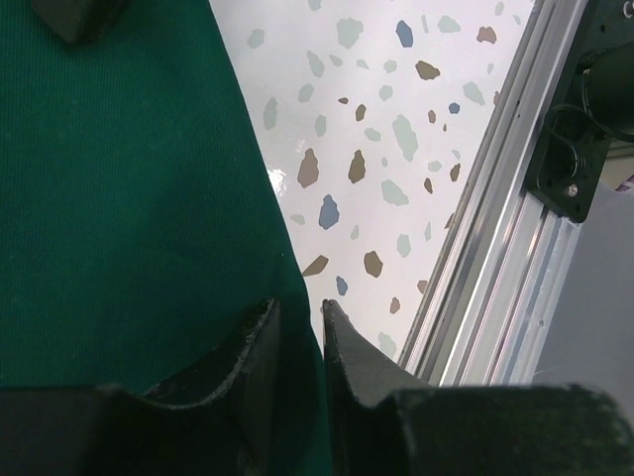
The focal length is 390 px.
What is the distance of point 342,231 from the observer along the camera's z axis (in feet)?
0.721

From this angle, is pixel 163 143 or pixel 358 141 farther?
pixel 358 141

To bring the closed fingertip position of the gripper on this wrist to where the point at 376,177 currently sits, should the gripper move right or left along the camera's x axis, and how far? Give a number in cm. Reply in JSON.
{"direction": "right", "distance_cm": 4.0}

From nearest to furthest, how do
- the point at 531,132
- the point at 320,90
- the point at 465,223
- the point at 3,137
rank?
1. the point at 3,137
2. the point at 320,90
3. the point at 465,223
4. the point at 531,132

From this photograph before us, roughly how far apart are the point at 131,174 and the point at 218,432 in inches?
3.84

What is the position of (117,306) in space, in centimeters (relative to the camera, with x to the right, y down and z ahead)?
(-7.0, 2.2, 13.1)

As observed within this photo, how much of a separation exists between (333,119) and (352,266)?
0.083m

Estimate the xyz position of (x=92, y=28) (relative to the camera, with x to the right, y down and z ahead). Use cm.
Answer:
(-6.1, -5.7, 10.1)

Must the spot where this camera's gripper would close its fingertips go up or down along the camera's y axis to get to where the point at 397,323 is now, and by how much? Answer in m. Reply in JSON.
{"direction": "down", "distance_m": 0.027}

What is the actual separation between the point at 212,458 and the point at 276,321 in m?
0.085

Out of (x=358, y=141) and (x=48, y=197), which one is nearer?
(x=48, y=197)

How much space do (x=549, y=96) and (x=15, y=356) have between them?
0.354m

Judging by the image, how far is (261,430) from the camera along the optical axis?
108mm

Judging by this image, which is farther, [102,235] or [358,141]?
[358,141]

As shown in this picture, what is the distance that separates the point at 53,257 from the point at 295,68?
0.144 m

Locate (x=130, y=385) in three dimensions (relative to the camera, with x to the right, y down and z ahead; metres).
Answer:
(-0.067, 0.050, 0.133)

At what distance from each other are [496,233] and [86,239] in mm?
253

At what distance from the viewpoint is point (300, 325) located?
146 millimetres

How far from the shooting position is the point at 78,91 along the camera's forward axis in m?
0.121

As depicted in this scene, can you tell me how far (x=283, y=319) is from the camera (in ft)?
0.474

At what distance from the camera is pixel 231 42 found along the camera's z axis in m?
0.187

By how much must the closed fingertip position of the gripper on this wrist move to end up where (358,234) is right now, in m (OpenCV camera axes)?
(0.028, -0.028, 0.076)

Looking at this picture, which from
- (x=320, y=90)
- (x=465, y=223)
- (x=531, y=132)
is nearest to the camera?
(x=320, y=90)

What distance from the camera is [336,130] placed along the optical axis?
0.707 feet

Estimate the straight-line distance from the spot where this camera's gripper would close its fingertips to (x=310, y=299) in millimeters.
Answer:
64

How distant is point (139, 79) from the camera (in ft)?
0.415

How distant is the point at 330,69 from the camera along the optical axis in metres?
0.212
